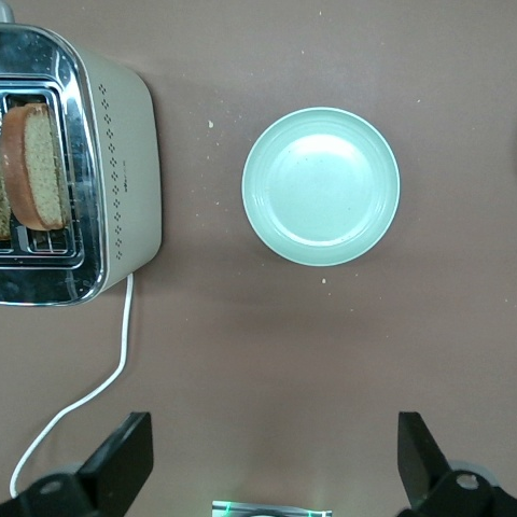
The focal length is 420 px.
The span of the mint-green plate at (319, 178) from edge to edge is 198 millimetres.
